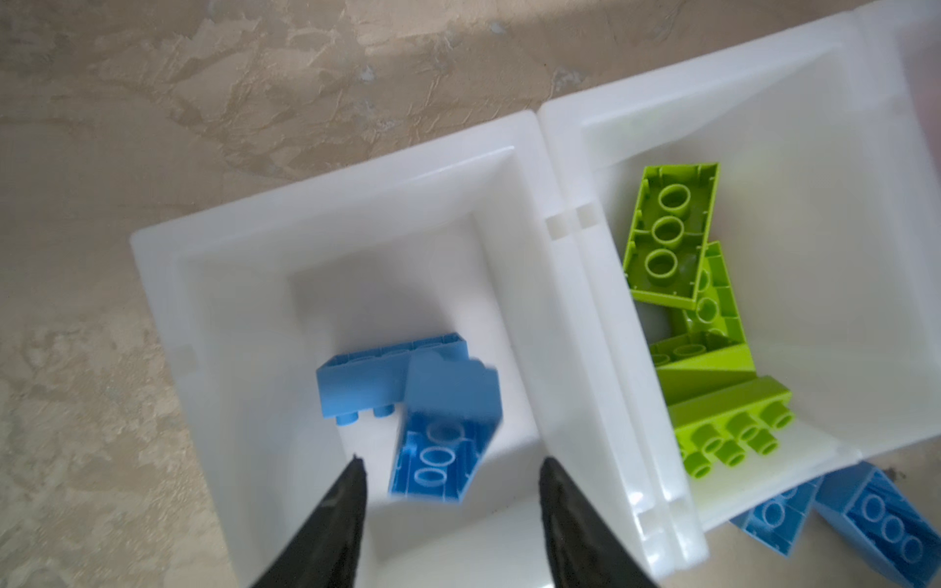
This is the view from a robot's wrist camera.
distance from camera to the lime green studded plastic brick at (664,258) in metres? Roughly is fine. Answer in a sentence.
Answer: It's 0.16 m away.
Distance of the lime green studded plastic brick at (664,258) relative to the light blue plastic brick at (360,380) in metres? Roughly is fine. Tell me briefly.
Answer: 0.15 m or so.
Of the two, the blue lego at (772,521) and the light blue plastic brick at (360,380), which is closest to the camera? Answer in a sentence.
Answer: That's the light blue plastic brick.
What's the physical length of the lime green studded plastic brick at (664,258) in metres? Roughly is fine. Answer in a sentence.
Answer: I'd put the lime green studded plastic brick at (664,258) at 0.07 m.
